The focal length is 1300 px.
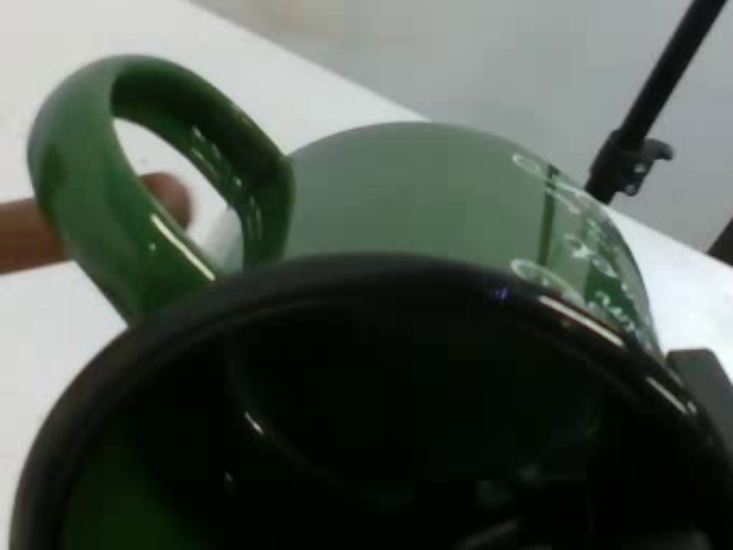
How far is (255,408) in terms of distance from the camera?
19.7cm

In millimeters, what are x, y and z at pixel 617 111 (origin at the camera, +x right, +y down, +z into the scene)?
(219, -143, 1125)

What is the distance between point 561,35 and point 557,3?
31 millimetres

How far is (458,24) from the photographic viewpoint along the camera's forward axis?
1.111 m

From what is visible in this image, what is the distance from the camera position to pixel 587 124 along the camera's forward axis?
1146 millimetres

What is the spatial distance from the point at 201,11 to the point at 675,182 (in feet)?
2.039

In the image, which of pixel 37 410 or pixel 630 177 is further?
pixel 630 177

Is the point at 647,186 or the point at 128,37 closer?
the point at 128,37

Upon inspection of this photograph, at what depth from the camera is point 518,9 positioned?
1.083 m

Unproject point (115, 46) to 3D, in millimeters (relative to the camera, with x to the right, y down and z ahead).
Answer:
(-121, -111, 642)

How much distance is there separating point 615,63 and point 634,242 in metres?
0.459

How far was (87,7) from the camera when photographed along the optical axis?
655 millimetres

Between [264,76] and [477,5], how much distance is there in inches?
18.64

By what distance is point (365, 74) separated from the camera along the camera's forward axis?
1177 millimetres

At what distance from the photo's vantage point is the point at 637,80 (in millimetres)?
1099

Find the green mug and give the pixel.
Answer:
[449, 221]

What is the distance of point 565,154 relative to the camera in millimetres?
1175

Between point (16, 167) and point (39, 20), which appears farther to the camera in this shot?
point (39, 20)
